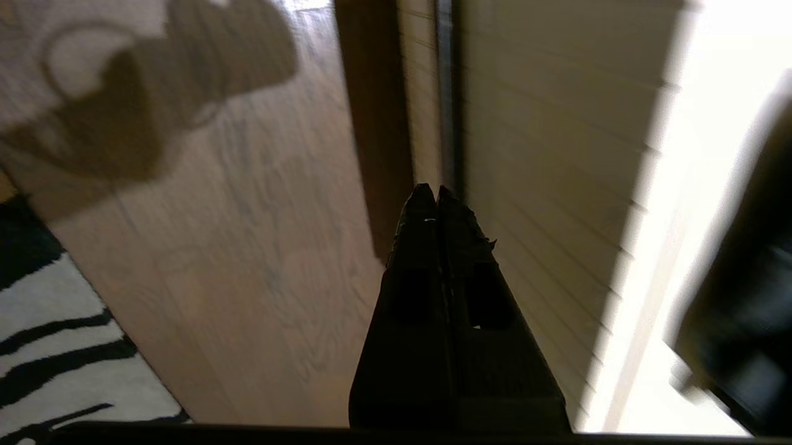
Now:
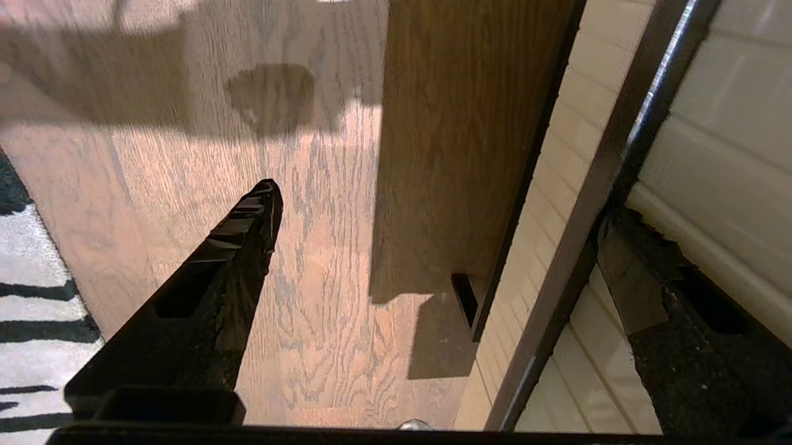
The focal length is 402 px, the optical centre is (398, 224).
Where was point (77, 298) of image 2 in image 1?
[113, 321]
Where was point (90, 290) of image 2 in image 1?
[122, 312]
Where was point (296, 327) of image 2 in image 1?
[291, 307]
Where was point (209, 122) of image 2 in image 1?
[182, 159]
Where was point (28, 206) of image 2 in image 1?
[63, 254]
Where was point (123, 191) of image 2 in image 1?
[130, 226]
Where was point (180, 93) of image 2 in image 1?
[156, 142]
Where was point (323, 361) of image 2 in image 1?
[321, 333]
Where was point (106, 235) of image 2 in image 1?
[125, 264]
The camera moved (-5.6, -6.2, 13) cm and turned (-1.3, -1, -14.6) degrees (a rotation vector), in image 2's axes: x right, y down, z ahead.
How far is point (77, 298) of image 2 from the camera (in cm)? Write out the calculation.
Match in image 1: (113, 321)
Lens distortion: small
Without the rotation = (113, 321) rotated by (1.3, 1, 14.6) degrees = (110, 238)
Disparity in y = 238 - 298 = -60 px
Pixels from centre = 238 - 224 = 14 px
Depth = (focal length · move down - pixels from centre · move ahead) / disparity = (402 · (-6.2) - 14 · 13) / (-60) = (-2492.4 - 182) / (-60) = -2674.4 / (-60) = 44.6 cm
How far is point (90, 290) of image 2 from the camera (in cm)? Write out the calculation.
Match in image 1: (122, 312)
Lens distortion: small
Without the rotation = (122, 312) rotated by (1.3, 1, 14.6) degrees = (121, 231)
Disparity in y = 231 - 290 = -59 px
Pixels from centre = 231 - 224 = 7 px
Depth = (focal length · move down - pixels from centre · move ahead) / disparity = (402 · (-6.2) - 7 · 13) / (-59) = (-2492.4 - 91) / (-59) = -2583.4 / (-59) = 43.8 cm
